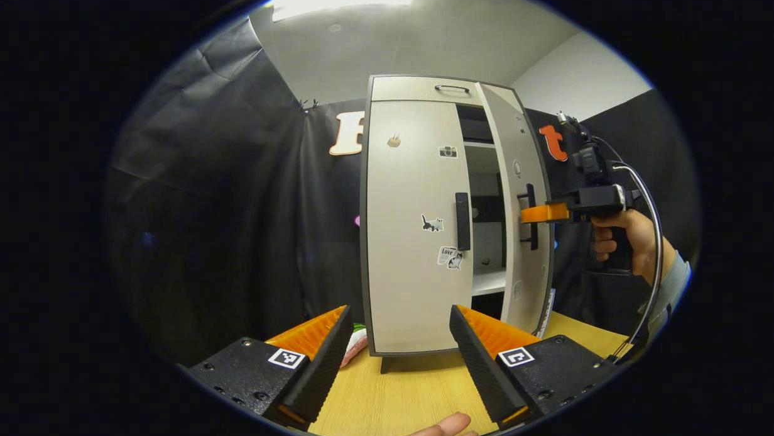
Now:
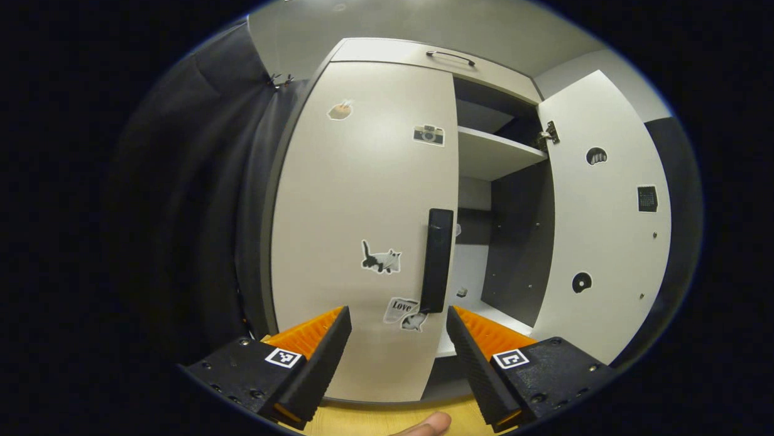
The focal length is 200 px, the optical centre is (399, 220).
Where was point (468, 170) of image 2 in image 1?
[477, 168]
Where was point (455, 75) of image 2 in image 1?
[457, 104]
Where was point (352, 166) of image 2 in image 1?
[409, 174]
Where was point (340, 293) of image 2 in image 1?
[411, 245]
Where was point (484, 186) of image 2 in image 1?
[492, 178]
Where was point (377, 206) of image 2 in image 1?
[427, 194]
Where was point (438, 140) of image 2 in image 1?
[454, 155]
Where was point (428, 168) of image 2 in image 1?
[451, 175]
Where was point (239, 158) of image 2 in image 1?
[291, 173]
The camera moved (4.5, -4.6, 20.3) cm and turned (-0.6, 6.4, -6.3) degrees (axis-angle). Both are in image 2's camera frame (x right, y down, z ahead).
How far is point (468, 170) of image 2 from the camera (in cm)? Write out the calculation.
Match in image 1: (477, 168)
Lens distortion: too large to triangulate
Depth by eye ≈ 52.2 cm
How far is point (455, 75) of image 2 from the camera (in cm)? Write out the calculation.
Match in image 1: (457, 104)
Lens distortion: too large to triangulate
Depth by eye ≈ 29.3 cm
